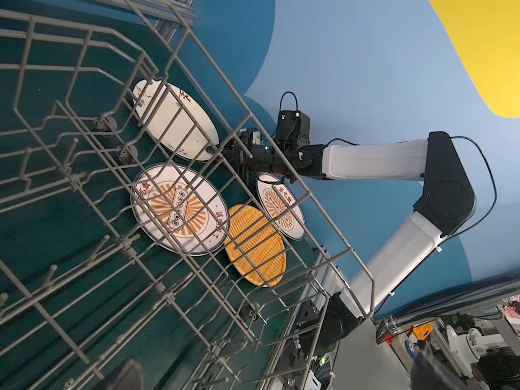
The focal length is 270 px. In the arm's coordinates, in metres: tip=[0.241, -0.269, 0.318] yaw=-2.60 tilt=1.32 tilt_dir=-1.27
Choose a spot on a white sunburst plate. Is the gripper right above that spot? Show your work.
White sunburst plate: pixel (190, 211)
Where the gripper would land: below the image
Error right in the image ≈ 0.059 m
Error up in the image ≈ 0.311 m
Image right, in the arm's axes = (cos(yaw), sin(yaw)) = (cos(-2.60), sin(-2.60)) = (-0.857, -0.516)
Image up, in the arm's axes = (-sin(yaw), cos(yaw)) = (0.516, -0.857)
Move = error right * image right + error up * image up = 0.059 * (-0.857, -0.516) + 0.311 * (0.516, -0.857) = (0.110, -0.297) m
Goal = tip + move = (0.241, -0.269) + (0.110, -0.297) = (0.351, -0.566) m
Length of the move = sqrt(0.110^2 + (-0.297)^2) = 0.317 m
Lined up (within 0.02 m)? 0.317 >= 0.02, so no
